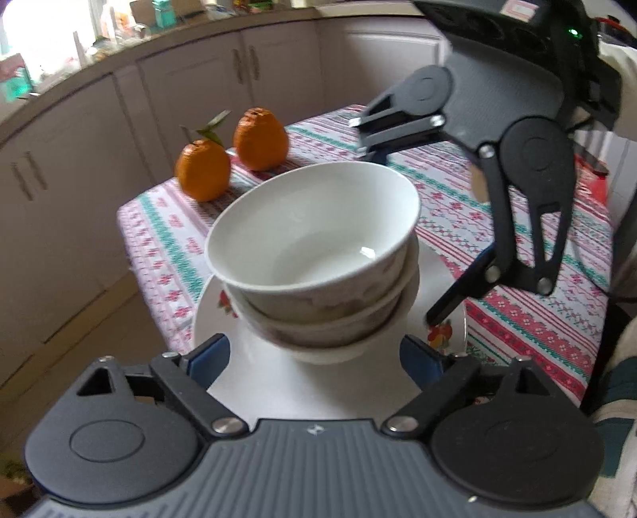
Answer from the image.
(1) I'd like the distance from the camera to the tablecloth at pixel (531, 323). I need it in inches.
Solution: approximately 8.0 inches
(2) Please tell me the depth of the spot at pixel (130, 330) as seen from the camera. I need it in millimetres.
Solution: approximately 917 millimetres
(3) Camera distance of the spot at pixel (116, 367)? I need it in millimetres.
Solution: approximately 86 millimetres
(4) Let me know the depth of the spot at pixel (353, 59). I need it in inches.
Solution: approximately 37.7 inches
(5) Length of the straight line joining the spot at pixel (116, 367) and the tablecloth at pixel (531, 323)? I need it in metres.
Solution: approximately 0.284 metres
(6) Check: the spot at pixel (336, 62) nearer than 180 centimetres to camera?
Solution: yep
